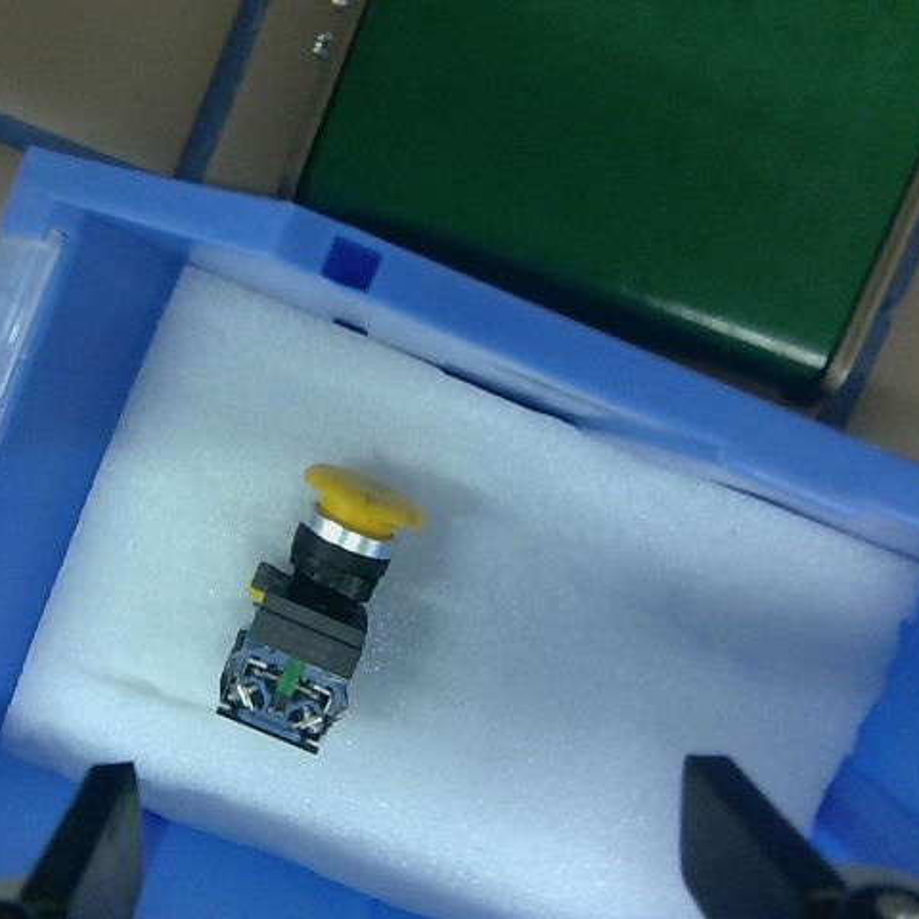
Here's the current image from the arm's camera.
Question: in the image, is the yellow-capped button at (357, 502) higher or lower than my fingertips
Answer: higher

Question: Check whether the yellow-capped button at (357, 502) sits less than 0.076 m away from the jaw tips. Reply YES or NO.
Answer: NO

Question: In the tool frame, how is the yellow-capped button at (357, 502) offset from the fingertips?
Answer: left by 0.007 m, then up by 0.034 m, then forward by 0.105 m

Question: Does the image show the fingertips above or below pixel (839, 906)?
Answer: above

